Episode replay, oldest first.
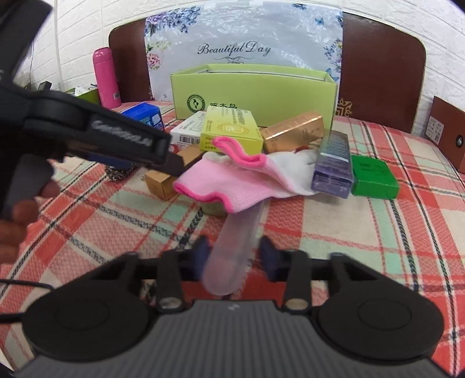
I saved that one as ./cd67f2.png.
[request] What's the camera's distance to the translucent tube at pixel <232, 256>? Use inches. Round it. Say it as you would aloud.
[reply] Five inches
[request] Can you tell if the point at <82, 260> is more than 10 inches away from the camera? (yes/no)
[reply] No
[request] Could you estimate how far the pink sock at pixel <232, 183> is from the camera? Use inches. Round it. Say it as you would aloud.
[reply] Seven inches
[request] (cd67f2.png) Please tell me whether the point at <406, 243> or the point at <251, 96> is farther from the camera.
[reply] The point at <251, 96>
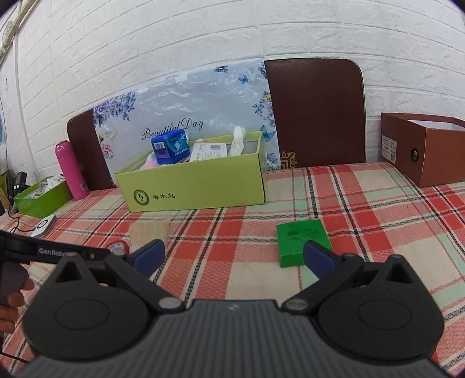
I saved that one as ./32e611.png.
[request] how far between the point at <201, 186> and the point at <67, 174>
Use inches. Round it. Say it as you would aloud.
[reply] Twenty inches
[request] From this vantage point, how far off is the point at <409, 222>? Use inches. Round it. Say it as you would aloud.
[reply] Nine inches
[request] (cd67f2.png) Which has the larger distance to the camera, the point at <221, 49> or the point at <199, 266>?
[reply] The point at <221, 49>
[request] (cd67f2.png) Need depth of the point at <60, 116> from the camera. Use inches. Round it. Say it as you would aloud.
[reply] Three inches
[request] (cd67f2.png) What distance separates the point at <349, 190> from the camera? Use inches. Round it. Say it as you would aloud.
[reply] Seven inches
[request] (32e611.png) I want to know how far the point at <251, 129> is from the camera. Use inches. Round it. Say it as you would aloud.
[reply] Eighteen inches
